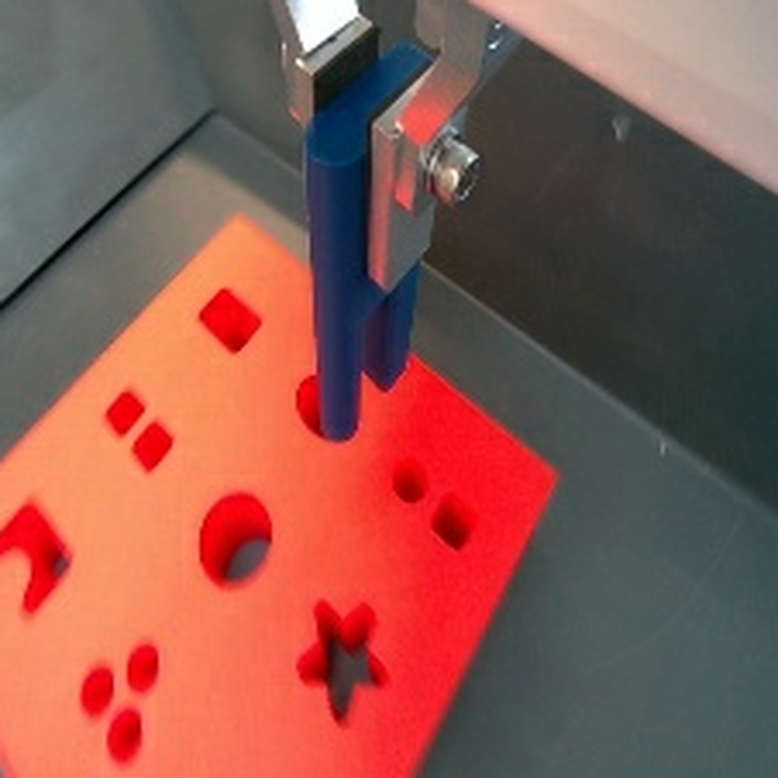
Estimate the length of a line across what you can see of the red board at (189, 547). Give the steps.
Physical size ≈ 23.0 cm
Edges: (39, 425), (429, 742)
Size in pixels = √((429 - 39)² + (742 - 425)²) = 503 px
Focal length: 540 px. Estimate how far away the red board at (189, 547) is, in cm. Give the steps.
Distance from the camera = focal length · physical size / size in pixels = 540 · 23.0 / 503 = 24.7 cm
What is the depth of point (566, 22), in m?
0.068
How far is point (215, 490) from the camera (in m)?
0.269
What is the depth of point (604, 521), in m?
0.300
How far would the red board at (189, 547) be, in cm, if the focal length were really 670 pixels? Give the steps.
Distance from the camera = focal length · physical size / size in pixels = 670 · 23.0 / 503 = 30.6 cm
